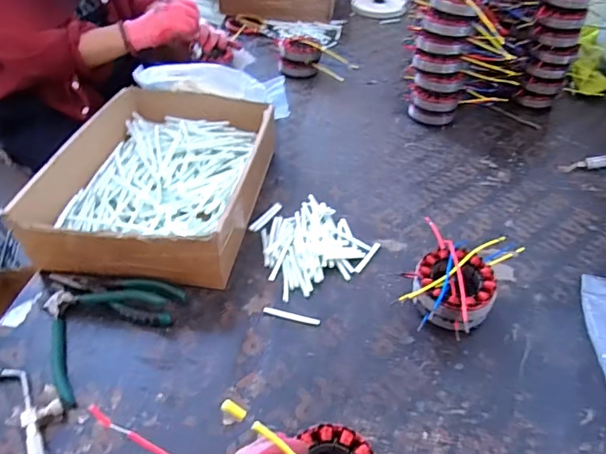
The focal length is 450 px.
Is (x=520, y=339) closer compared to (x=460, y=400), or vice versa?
(x=460, y=400)

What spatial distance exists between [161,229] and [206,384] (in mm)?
220

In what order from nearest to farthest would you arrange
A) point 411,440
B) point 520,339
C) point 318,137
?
point 411,440 → point 520,339 → point 318,137

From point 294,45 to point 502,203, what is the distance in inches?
21.52

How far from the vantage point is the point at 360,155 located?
2.494 ft

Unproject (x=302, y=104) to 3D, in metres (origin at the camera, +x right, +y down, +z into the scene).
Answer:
(0.001, -0.240, 0.875)

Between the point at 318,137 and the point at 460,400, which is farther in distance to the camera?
the point at 318,137

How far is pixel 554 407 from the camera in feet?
1.430

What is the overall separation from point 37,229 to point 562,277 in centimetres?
62.4

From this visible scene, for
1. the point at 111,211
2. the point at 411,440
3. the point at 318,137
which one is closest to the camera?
the point at 411,440

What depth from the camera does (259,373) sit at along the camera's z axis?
47.3 centimetres

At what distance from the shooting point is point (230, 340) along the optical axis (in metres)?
0.502

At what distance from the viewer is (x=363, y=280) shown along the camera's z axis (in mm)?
558

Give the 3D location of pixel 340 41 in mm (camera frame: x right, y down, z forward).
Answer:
(94, -461, 1098)

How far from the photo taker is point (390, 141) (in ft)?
2.612

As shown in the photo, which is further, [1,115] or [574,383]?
[1,115]

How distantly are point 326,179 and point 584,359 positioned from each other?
0.419 m

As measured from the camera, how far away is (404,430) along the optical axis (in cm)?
42.7

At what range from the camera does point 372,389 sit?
459 millimetres

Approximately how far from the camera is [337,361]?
0.481 metres

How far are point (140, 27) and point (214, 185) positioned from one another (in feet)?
1.415

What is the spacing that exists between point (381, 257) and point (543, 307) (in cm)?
20.5

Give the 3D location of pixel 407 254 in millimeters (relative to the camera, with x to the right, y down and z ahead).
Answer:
(138, 37, 585)
